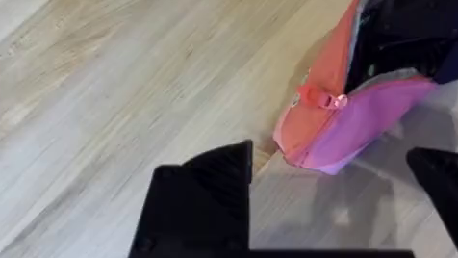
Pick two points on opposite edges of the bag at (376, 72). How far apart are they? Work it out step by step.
Actual size ≈ 9.7 cm
Endpoints: (328, 41), (419, 100)
Size in pixels = √((419 − 328)² + (100 − 41)²) = 108 px
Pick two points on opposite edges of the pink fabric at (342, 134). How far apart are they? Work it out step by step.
Actual size ≈ 11.8 cm
Endpoints: (305, 166), (409, 79)
Size in pixels = √((409 − 305)² + (166 − 79)²) = 136 px
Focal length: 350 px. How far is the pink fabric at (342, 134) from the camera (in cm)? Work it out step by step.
Depth = focal length × actual size ÷ size in pixels = 350 × 11.8 ÷ 136 = 30.4 cm
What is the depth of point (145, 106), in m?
0.383
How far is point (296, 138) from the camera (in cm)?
32.1
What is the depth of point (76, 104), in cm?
38.5
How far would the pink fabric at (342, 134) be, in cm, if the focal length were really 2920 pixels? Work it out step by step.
Depth = focal length × actual size ÷ size in pixels = 2920 × 11.8 ÷ 136 = 253.4 cm
